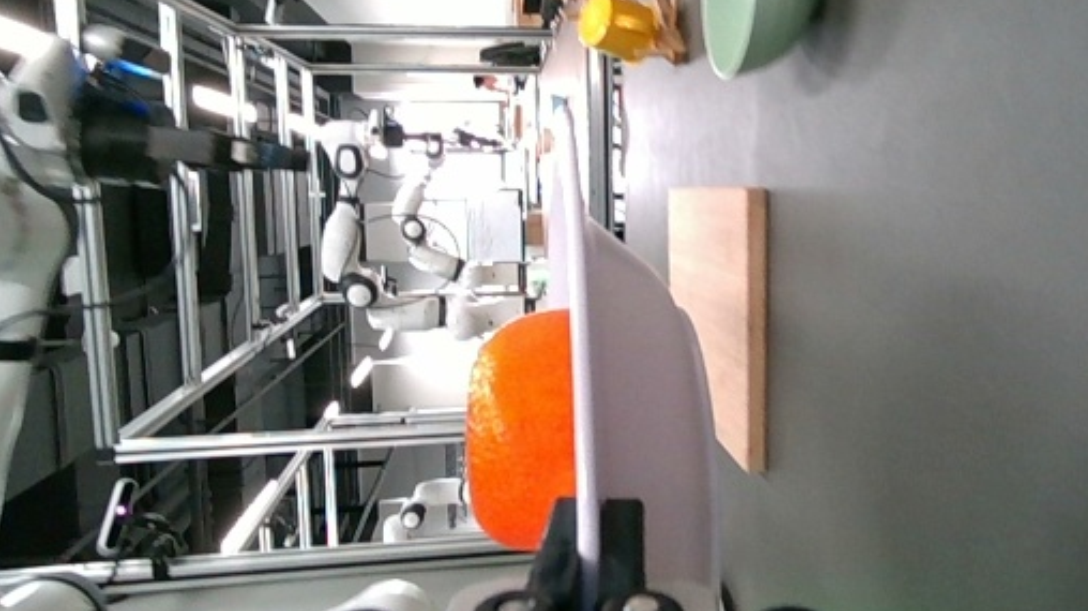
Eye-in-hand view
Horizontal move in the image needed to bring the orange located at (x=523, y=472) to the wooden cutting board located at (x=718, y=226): right.
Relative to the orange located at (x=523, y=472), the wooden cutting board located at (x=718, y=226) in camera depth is farther.
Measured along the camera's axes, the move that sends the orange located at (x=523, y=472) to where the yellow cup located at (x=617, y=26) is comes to 6 mm right, 324 mm up and 746 mm forward.
